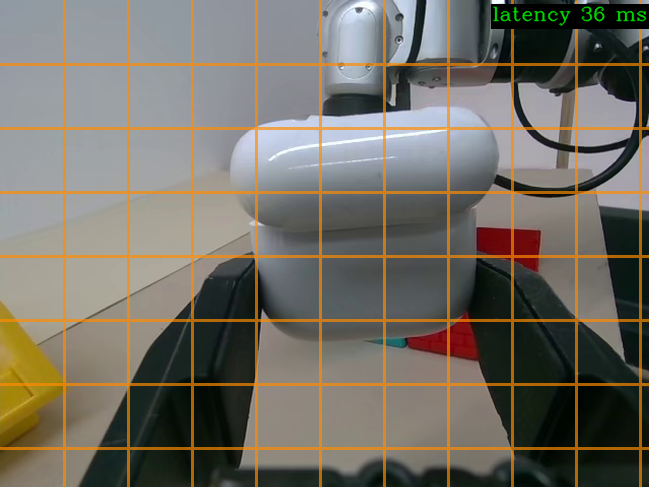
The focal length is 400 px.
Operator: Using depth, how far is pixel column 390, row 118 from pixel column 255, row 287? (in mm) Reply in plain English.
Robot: A string stretched from pixel column 390, row 118 to pixel column 255, row 287 would measure 46 millimeters.
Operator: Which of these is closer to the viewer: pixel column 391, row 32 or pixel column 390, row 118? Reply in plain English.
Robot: From the camera's viewpoint, the closer of pixel column 391, row 32 and pixel column 390, row 118 is pixel column 390, row 118.
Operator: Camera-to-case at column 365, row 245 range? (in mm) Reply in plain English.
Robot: Along the camera's viewing axis, the case at column 365, row 245 is 83 millimeters out.
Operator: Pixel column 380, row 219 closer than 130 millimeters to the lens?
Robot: yes
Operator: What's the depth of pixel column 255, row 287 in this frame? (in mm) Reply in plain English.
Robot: Pixel column 255, row 287 is at a depth of 89 millimeters.
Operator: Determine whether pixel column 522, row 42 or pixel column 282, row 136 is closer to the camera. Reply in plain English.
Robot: Between pixel column 522, row 42 and pixel column 282, row 136, the one more in the foreground is pixel column 282, row 136.
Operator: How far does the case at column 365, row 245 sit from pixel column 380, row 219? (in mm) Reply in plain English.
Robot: The direct distance between pixel column 380, row 219 and the case at column 365, row 245 works out to 8 millimeters.
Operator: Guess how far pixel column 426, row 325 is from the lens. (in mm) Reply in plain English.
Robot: Measured from the camera, pixel column 426, row 325 is 88 millimeters away.
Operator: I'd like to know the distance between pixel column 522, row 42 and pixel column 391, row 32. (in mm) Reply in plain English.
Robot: In the real scene, pixel column 522, row 42 and pixel column 391, row 32 are separated by 81 millimeters, point to point.
